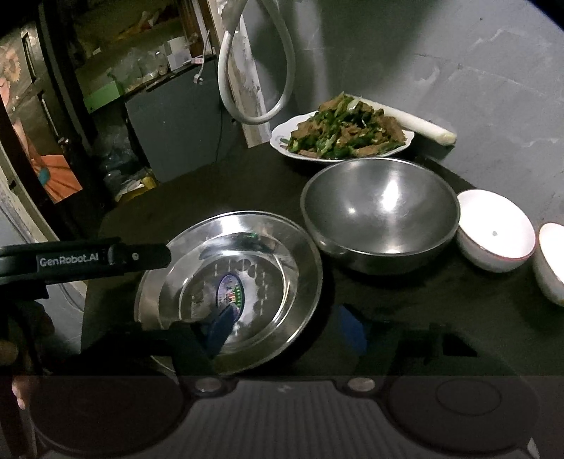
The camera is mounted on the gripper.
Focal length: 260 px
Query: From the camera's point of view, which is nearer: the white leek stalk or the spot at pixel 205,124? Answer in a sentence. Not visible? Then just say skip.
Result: Comparing the white leek stalk with the spot at pixel 205,124, the nearer to the camera is the white leek stalk.
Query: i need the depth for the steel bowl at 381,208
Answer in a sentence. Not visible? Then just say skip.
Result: Seen from the camera, the steel bowl at 381,208 lies at a depth of 9.0 inches.
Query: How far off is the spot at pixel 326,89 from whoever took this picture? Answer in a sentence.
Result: In camera coordinates, the spot at pixel 326,89 has a depth of 18.5 inches.
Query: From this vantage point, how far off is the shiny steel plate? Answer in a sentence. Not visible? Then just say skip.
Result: Relative to the camera, the shiny steel plate sits at a depth of 8.4 inches.
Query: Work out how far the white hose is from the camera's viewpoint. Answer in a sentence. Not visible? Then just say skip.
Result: From where the picture was taken, the white hose is about 16.1 inches away.
